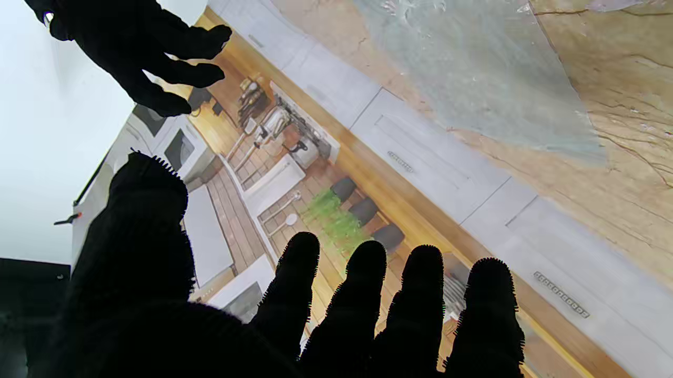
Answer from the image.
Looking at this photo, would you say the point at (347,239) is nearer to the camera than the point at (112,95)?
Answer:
Yes.
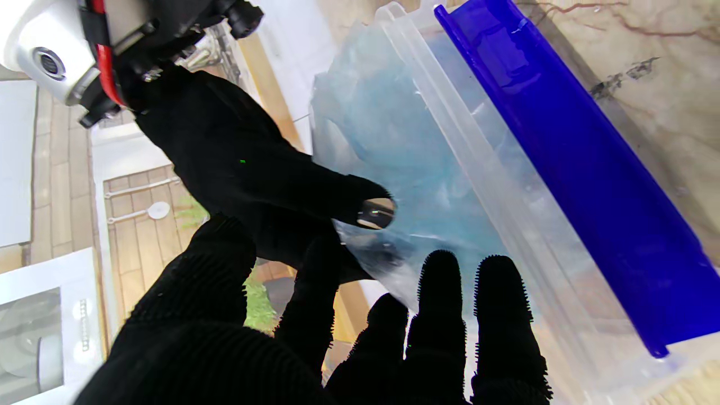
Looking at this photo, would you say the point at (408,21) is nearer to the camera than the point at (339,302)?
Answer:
Yes.
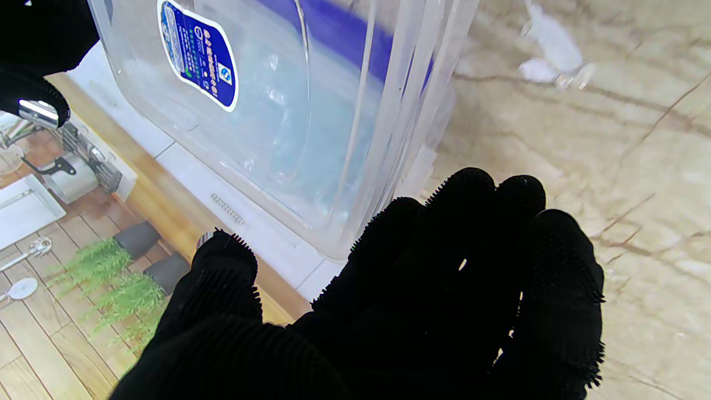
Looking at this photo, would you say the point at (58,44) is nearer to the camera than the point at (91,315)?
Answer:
Yes.
